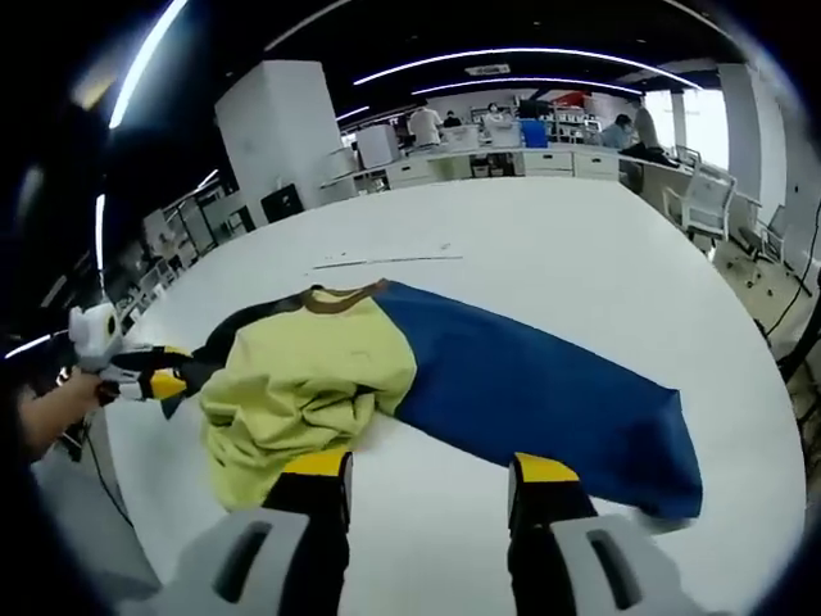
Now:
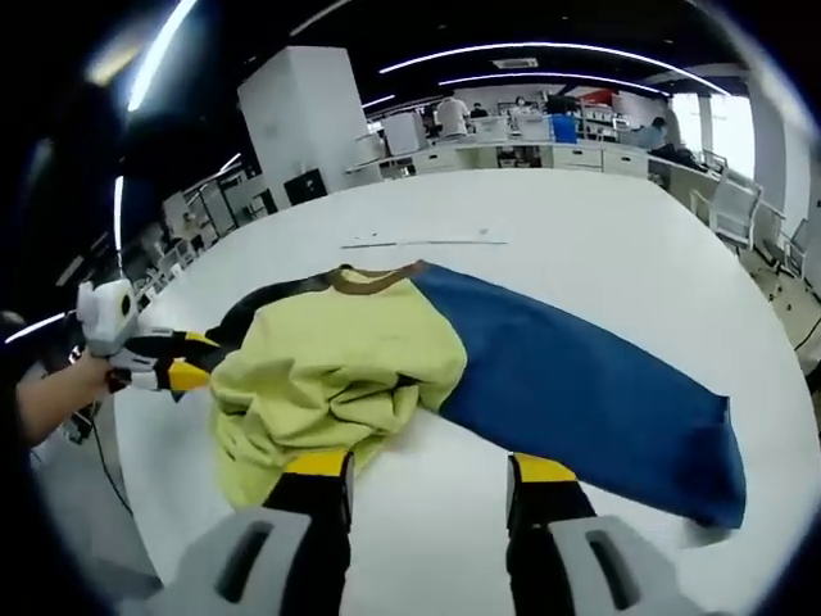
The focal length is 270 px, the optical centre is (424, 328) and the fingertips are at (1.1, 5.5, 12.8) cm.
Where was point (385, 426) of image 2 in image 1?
[348, 429]
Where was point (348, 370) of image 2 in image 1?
[315, 382]
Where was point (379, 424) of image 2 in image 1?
[342, 427]
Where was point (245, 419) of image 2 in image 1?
[231, 428]
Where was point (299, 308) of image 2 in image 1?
[275, 328]
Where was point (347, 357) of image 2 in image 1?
[314, 371]
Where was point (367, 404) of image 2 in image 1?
[333, 411]
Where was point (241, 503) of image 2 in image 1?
[232, 504]
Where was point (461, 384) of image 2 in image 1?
[412, 390]
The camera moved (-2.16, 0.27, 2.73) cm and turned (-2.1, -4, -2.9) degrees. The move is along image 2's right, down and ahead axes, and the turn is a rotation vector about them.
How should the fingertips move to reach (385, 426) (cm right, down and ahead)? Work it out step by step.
Same point in image 1: (348, 429)
Lens distortion: too large to triangulate
Depth ≈ 16.3 cm
Right of the camera ≈ -2.5 cm
Down from the camera ≈ 6.2 cm
Offset = (right, down, depth) − fingertips = (-2.5, 6.2, 16.3) − (1.1, 5.5, 12.8) = (-3.6, 0.7, 3.5) cm
Between the fingers? no
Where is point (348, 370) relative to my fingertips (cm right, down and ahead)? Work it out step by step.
Same point in image 1: (315, 382)
Lens distortion: too large to triangulate
Depth ≈ 17.3 cm
Right of the camera ≈ -5.1 cm
Down from the camera ≈ 2.8 cm
Offset = (right, down, depth) − fingertips = (-5.1, 2.8, 17.3) − (1.1, 5.5, 12.8) = (-6.2, -2.7, 4.5) cm
Between the fingers? no
